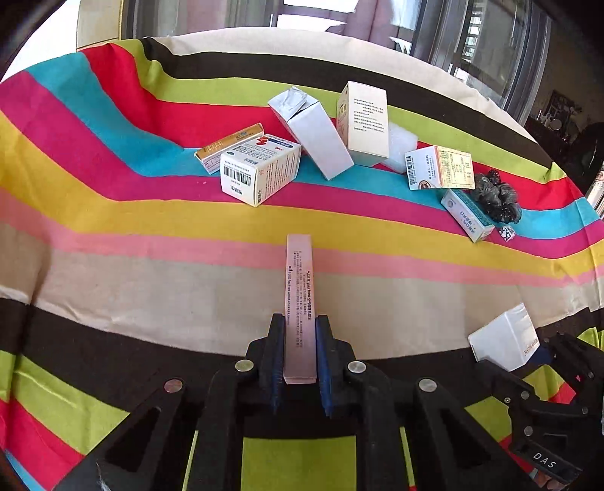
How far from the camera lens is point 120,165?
173 mm

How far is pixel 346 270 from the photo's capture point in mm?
158

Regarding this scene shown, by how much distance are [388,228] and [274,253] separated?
0.106m

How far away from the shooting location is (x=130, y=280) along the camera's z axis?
0.124m

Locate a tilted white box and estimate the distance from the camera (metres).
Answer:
(313, 140), 0.190 metres

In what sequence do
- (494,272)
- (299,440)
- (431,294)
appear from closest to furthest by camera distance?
(299,440) < (431,294) < (494,272)

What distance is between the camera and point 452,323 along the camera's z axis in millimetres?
140

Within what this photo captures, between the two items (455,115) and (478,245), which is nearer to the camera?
(478,245)

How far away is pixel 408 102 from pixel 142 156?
0.332m

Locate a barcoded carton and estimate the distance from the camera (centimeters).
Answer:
(260, 170), 16.7 centimeters

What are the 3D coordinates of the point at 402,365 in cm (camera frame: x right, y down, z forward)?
(6.1, 7.0, 11.6)

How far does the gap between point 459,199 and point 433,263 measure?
11.0 centimetres

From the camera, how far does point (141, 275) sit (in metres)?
0.129

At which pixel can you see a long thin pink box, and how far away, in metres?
(299, 287), 0.129 metres

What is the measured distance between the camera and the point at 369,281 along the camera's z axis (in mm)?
155

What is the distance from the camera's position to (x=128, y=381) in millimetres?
83

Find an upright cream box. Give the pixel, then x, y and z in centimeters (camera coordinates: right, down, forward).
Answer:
[364, 120], at (6.8, -13.8, 22.5)

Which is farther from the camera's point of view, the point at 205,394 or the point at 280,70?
the point at 280,70

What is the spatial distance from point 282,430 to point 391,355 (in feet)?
0.245

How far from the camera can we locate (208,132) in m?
0.250

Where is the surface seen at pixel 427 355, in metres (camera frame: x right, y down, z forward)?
(0.081, 0.069, 0.121)
